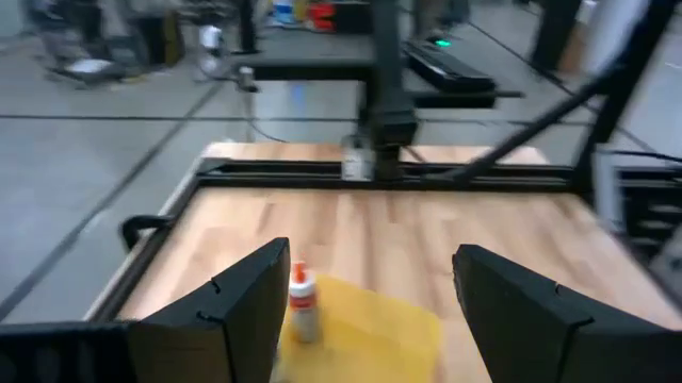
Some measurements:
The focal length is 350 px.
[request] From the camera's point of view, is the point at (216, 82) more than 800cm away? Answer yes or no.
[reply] No
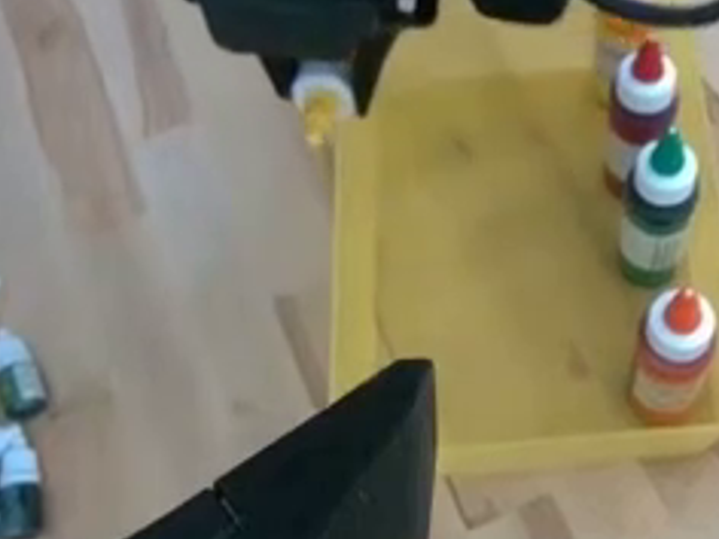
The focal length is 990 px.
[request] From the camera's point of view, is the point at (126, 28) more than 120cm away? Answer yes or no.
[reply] No
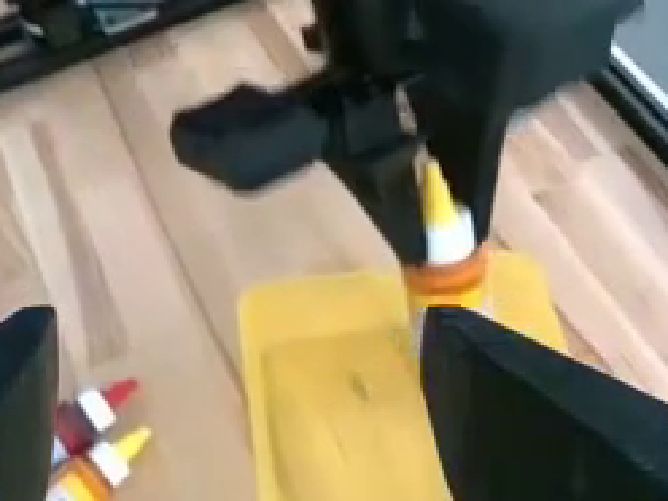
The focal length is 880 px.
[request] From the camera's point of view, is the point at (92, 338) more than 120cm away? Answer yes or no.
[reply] No
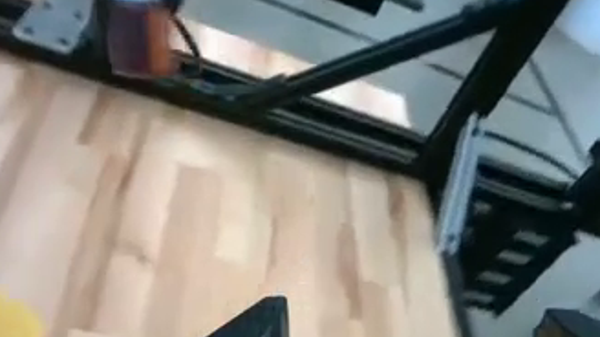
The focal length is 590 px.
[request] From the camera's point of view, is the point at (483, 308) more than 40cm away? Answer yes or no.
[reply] Yes
